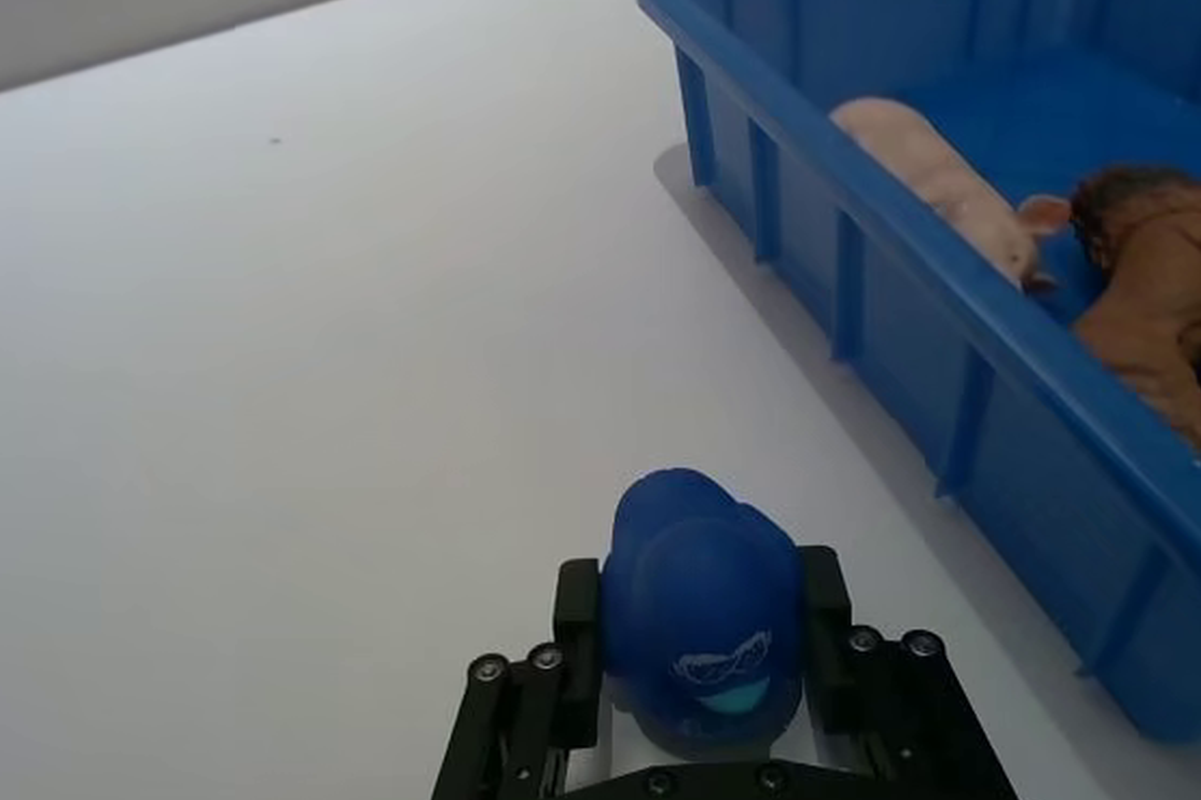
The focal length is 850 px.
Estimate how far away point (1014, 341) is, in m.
0.13
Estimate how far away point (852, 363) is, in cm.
22.1
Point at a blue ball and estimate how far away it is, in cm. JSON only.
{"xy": [703, 607], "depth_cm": 13.6}
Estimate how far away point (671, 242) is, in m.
0.27
